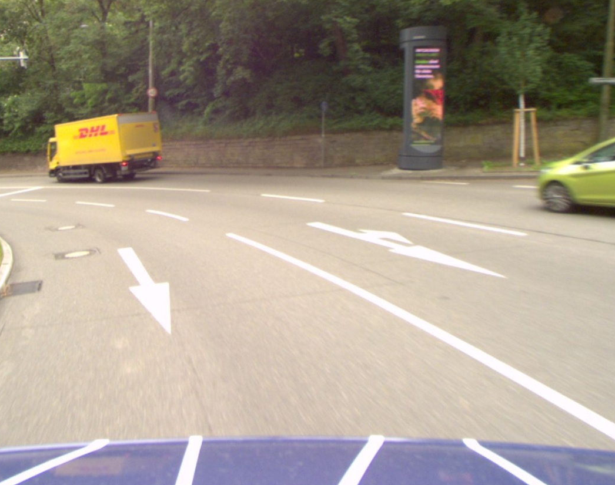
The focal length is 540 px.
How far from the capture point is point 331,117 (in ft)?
81.0

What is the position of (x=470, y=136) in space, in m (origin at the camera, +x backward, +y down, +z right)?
(-22.43, -4.27, 6.08)

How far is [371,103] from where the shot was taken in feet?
79.2

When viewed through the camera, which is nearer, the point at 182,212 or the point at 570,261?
the point at 570,261

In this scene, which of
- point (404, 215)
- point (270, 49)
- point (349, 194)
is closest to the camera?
point (404, 215)

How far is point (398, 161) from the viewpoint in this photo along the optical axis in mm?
23292

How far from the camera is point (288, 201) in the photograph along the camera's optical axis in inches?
613

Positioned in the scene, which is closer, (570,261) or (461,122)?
(570,261)

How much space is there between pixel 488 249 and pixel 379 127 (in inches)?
618

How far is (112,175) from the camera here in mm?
25142

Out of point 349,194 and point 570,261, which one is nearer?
point 570,261

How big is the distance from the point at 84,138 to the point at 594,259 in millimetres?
23310

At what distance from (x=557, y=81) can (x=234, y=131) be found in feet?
48.3

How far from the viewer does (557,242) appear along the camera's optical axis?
29.4ft

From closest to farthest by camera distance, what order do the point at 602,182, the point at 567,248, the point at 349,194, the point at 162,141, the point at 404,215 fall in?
the point at 567,248 < the point at 602,182 < the point at 404,215 < the point at 349,194 < the point at 162,141

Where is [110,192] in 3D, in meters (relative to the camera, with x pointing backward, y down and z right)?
(-21.66, -2.04, -8.47)

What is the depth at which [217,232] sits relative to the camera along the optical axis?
11.2 m

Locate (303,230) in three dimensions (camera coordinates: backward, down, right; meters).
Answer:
(-10.87, -0.25, -0.18)

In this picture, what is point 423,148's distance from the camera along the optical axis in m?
18.7

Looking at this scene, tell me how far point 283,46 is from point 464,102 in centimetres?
1313

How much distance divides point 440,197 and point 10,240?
35.5 ft

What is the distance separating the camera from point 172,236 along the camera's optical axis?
10947mm

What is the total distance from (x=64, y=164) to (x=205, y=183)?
9.69m
